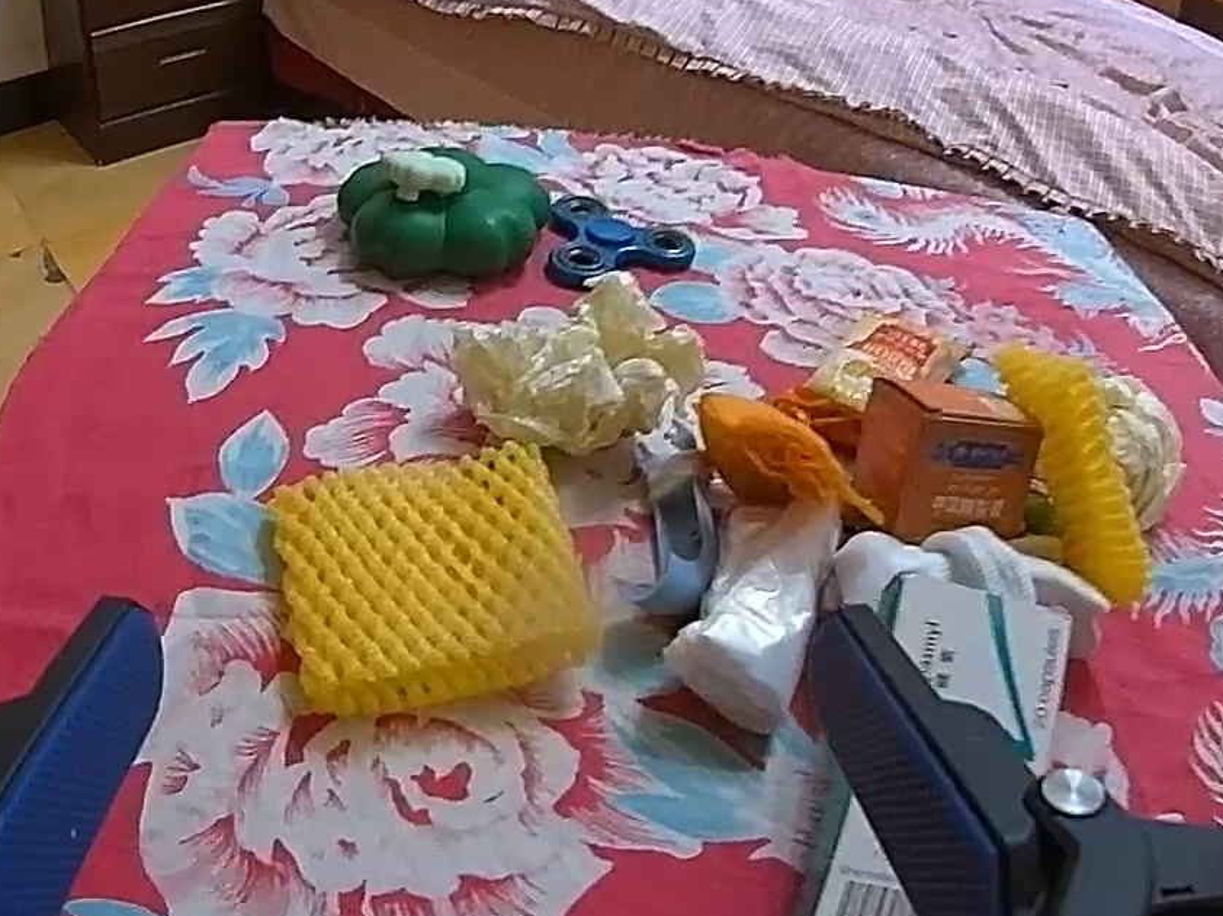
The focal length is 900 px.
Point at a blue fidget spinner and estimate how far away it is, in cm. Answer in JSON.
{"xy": [619, 244], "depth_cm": 39.7}
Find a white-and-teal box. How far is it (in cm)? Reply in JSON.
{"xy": [972, 639], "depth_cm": 18.3}
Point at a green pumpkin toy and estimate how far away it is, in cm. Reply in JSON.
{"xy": [442, 212], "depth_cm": 37.3}
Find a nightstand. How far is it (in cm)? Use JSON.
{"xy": [154, 16], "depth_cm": 156.2}
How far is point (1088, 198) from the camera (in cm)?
74.4
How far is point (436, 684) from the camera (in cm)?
21.4
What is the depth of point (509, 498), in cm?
25.2
